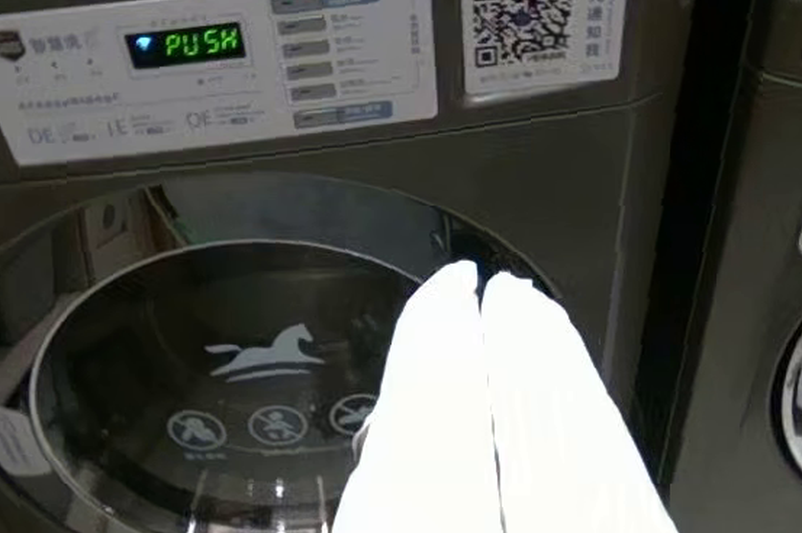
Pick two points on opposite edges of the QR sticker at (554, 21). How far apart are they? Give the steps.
True span: about 10.0 cm
Endpoints: (464, 32), (625, 14)
Span in pixels = sqrt((625 - 464)^2 + (32 - 14)^2) = 162 px
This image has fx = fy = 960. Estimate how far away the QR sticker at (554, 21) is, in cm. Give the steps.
Distance from the camera = focal length * true span / span in pixels = 960 * 10.0 / 162 = 59.3 cm
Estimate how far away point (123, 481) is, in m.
0.926
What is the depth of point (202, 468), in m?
0.911
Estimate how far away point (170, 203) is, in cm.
67.3
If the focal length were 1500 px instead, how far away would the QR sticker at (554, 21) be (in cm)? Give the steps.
Distance from the camera = focal length * true span / span in pixels = 1500 * 10.0 / 162 = 92.6 cm
